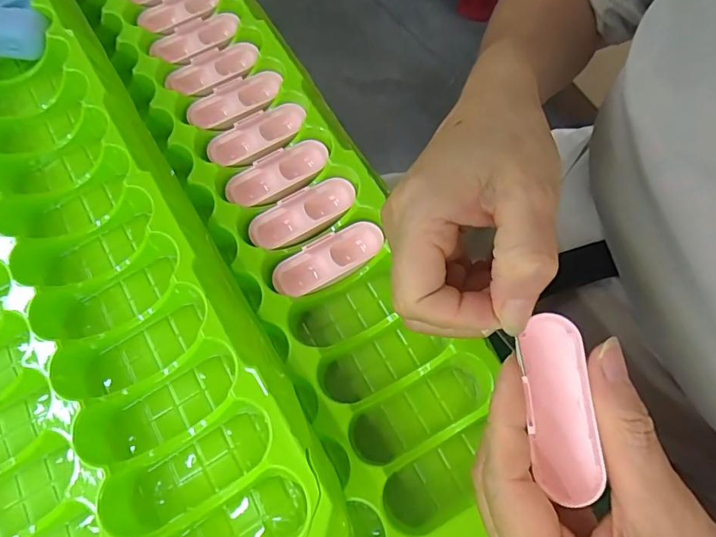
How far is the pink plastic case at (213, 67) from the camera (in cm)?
31.2
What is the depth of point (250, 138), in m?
0.287
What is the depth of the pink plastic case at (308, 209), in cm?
27.4
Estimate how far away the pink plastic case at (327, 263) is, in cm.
26.1
